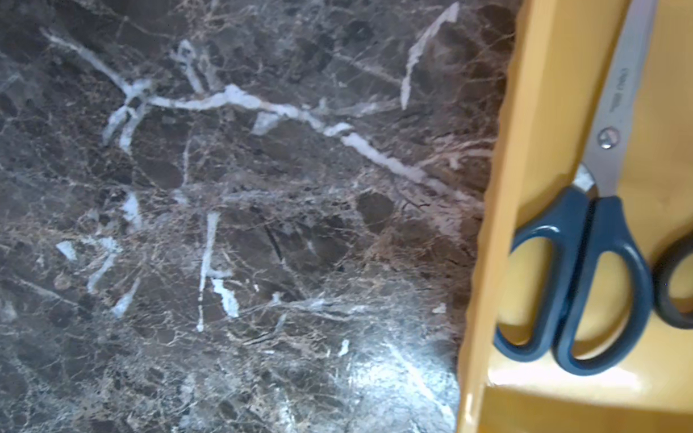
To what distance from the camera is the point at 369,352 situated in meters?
0.175

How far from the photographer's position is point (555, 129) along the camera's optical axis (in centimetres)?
15.5

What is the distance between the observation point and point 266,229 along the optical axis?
178 millimetres

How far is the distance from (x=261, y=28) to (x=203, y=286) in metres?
0.110

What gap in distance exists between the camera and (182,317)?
18.7 cm

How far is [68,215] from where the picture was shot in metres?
0.191

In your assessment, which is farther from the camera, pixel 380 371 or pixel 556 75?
pixel 380 371

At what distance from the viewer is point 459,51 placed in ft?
0.530

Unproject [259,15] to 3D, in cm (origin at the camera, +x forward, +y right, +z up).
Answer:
(17.2, -3.5, 7.7)

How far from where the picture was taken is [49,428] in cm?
20.2

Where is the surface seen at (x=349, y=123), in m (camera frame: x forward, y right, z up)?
(0.170, 0.002, 0.037)

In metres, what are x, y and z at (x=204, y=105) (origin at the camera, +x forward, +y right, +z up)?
(0.178, -0.062, 0.044)

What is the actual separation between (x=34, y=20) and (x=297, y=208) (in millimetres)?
138

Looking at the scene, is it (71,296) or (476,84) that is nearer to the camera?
(476,84)

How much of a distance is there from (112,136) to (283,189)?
8.2 cm

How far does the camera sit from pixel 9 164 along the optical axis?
0.193 metres

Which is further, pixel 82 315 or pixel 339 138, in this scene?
pixel 82 315

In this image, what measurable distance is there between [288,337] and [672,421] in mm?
180

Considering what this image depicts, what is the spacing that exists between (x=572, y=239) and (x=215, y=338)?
0.167 meters

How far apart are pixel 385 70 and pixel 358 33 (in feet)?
0.058

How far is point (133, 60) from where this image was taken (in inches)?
7.14
